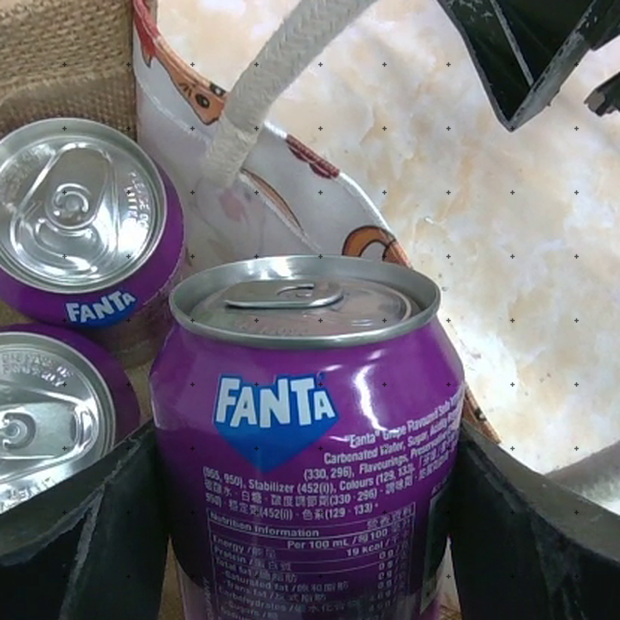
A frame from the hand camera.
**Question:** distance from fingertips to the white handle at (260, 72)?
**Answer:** 8.6 cm

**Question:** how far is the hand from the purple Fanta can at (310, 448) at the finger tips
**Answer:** 5.3 cm

